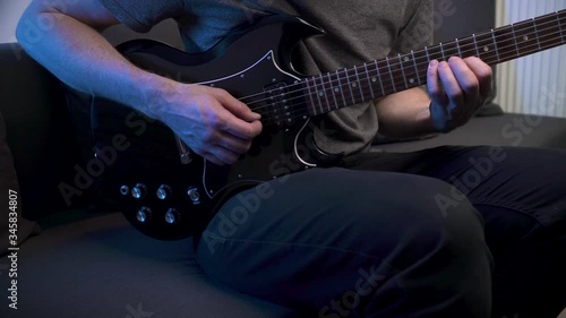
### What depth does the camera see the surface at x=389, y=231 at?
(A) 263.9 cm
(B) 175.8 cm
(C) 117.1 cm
C

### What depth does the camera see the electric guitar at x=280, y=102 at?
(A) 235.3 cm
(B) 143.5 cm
B

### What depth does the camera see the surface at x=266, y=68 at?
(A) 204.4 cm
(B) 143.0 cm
B

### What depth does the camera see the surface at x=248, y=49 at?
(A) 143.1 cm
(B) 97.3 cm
A

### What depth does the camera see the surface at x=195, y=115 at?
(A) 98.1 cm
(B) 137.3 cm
B

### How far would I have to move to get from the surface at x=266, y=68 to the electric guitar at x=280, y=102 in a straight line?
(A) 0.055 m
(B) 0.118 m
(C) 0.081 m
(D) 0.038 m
A

